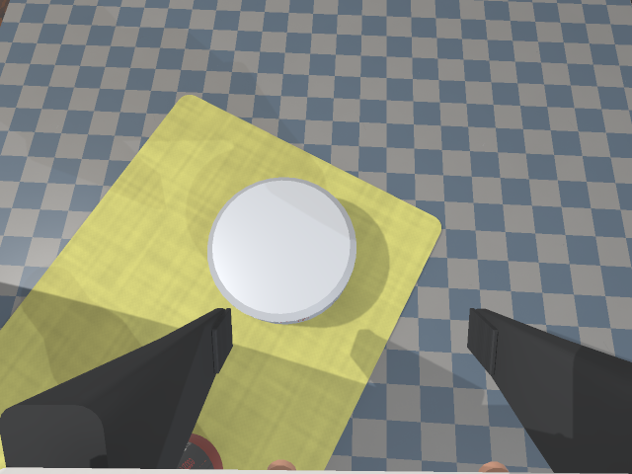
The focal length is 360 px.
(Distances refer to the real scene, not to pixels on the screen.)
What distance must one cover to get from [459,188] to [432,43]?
0.123 m

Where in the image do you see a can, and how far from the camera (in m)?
(281, 250), 0.202 m

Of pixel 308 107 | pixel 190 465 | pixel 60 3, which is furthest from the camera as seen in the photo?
pixel 60 3

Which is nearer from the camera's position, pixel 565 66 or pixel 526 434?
pixel 526 434

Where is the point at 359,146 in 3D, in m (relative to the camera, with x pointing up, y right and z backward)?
(0.065, 0.032, -0.260)

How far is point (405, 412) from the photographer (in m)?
0.212

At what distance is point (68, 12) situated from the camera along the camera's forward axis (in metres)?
0.296

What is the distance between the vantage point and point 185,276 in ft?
0.765

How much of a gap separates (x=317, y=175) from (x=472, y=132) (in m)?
0.117

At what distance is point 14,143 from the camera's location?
26.3cm

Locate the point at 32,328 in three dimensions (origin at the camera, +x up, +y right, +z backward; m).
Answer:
(-0.057, -0.176, -0.225)

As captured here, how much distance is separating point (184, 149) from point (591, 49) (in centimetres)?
31.9

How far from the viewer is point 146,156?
0.844 ft

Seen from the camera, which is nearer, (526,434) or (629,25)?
(526,434)

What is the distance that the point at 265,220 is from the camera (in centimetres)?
20.6

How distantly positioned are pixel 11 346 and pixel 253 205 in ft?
0.569

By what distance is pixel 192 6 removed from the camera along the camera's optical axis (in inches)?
11.67

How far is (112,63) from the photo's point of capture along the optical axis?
0.281 m
